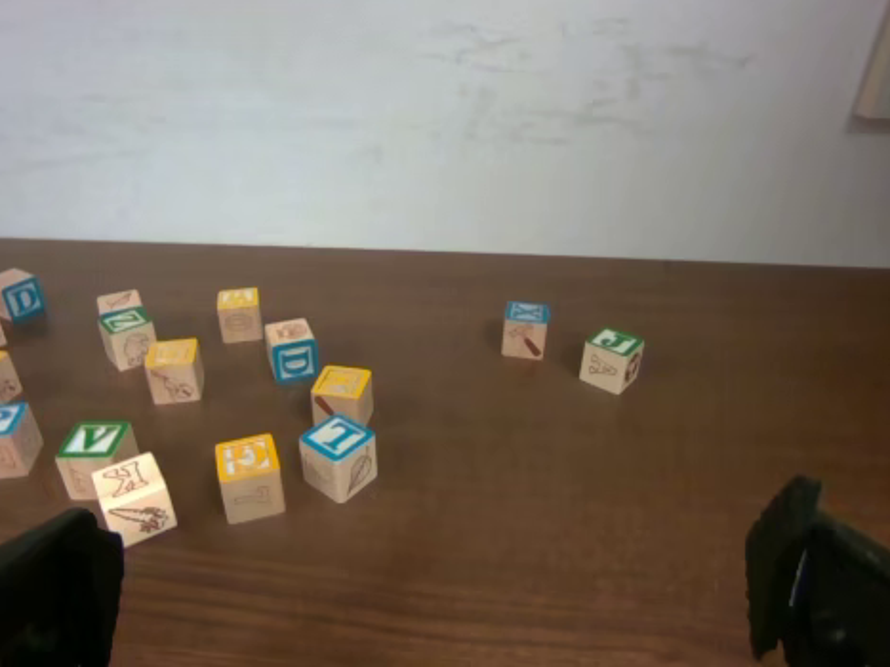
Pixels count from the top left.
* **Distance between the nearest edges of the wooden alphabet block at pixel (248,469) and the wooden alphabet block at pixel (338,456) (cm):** 1.3
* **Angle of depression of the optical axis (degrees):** 30
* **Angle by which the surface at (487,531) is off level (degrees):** 0
